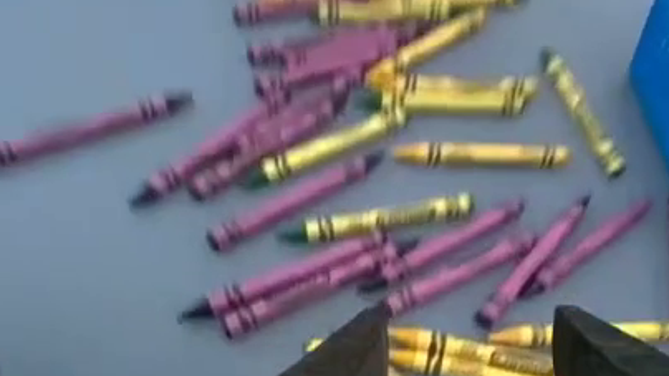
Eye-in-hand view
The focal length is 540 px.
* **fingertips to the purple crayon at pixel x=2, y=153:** 23 centimeters.
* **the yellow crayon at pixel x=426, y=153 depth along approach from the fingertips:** 17 centimeters.
